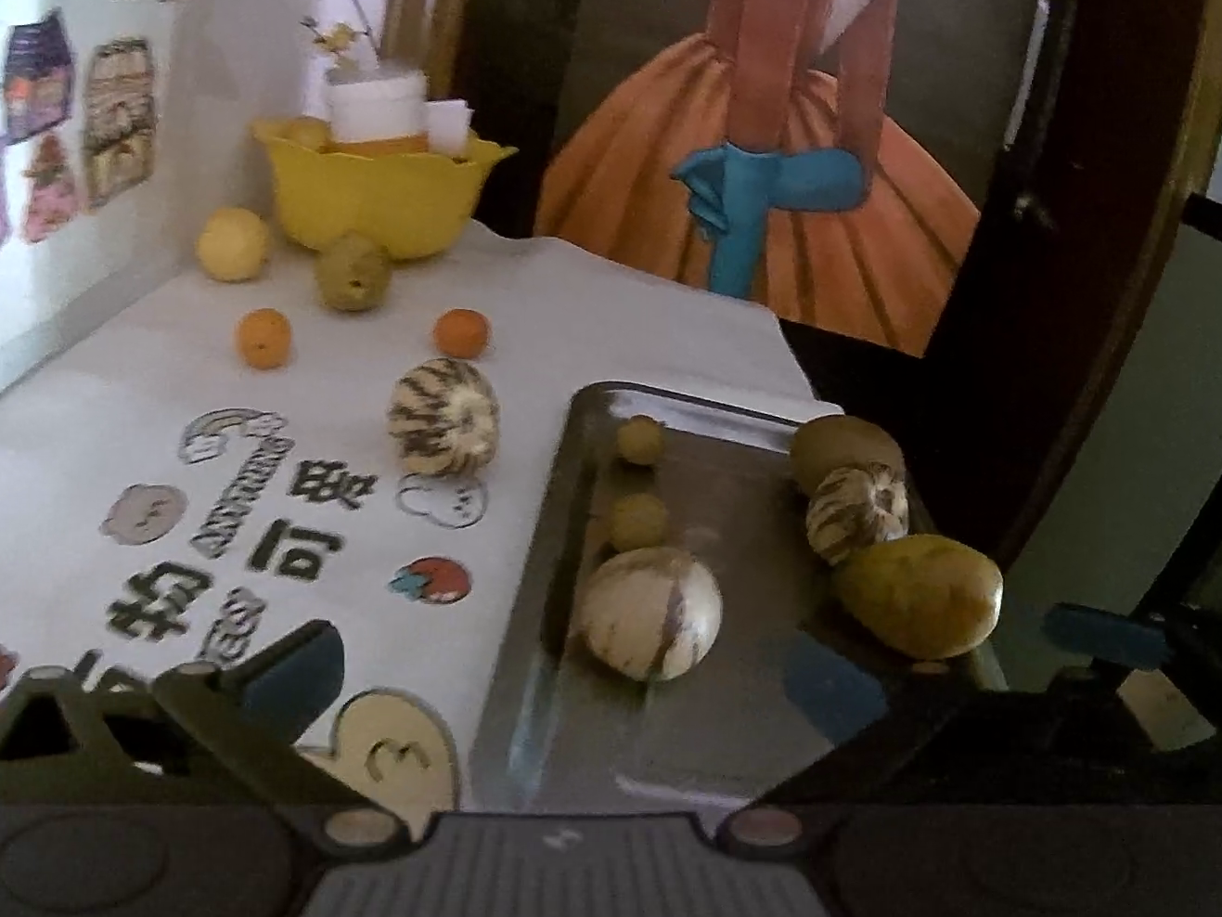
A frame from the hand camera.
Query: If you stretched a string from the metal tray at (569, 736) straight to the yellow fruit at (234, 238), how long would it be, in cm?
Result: 40.8
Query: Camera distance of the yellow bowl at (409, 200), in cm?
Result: 47.9
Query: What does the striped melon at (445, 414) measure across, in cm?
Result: 4.9
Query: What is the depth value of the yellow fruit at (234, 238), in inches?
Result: 17.1
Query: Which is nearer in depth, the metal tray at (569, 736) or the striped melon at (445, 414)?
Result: metal tray
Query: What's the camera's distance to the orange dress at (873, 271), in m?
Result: 0.864
